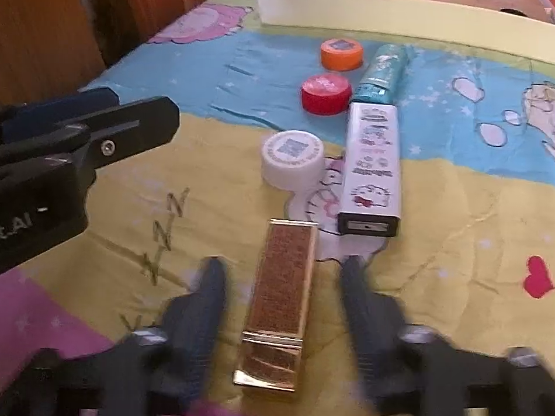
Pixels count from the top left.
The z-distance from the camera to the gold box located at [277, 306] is 4.0 inches.
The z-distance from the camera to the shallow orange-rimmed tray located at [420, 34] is 10.5 inches.
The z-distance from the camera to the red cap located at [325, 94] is 7.6 inches.
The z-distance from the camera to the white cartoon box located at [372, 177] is 5.8 inches.
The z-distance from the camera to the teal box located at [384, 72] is 8.2 inches.
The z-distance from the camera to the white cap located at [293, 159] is 6.2 inches.
